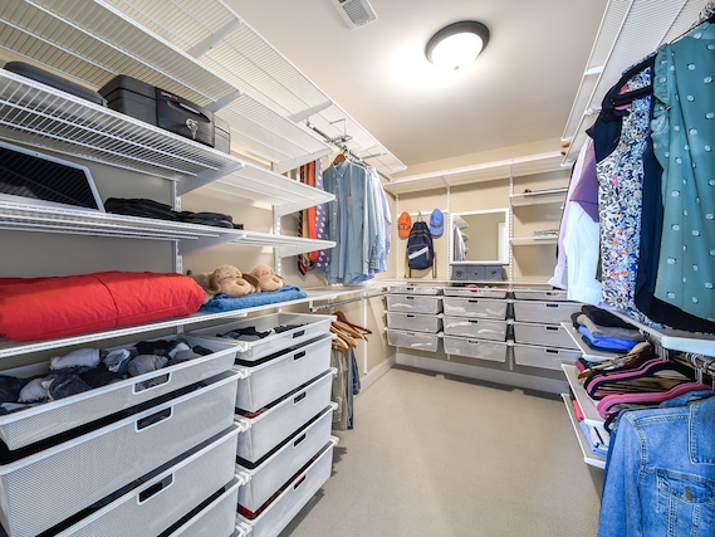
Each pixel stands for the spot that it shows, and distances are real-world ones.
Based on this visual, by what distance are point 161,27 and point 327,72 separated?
988 millimetres

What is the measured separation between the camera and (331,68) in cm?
182

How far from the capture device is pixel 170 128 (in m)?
0.95

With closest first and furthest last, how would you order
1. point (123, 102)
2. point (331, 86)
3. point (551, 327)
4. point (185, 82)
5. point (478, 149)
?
1. point (123, 102)
2. point (185, 82)
3. point (331, 86)
4. point (551, 327)
5. point (478, 149)

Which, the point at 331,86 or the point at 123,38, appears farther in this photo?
the point at 331,86

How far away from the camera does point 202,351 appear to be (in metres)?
1.12

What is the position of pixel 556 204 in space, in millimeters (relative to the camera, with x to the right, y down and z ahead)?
(1984, -640, 2961)

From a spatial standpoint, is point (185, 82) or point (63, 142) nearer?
point (63, 142)

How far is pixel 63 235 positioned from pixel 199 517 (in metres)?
1.11

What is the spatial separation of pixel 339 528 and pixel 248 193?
1.82 metres

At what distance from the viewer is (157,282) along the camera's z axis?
3.01ft

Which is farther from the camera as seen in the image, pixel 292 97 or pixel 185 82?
pixel 292 97

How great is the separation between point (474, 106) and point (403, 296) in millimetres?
1841

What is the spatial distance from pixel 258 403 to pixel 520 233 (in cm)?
304

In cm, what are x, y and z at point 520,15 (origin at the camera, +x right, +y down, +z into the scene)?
(82, -127, 148)

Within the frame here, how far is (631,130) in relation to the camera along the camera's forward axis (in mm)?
823

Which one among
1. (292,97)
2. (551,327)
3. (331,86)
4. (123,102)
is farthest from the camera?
(551,327)

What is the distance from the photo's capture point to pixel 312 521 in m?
1.43

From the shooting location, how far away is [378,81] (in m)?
1.95

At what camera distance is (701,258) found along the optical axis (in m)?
0.64

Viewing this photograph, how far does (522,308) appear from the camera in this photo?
106 inches

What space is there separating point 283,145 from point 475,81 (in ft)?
4.52

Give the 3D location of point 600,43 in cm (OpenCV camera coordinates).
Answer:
(101, -94, 124)
